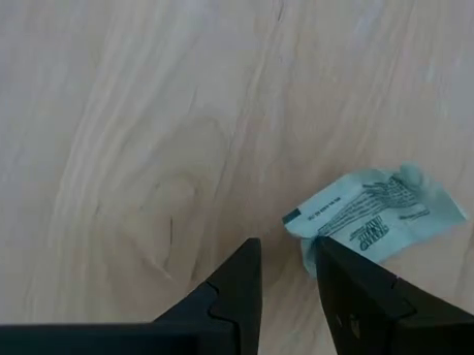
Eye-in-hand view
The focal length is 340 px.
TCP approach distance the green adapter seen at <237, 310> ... green adapter not visible
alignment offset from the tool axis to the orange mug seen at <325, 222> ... no orange mug in this image
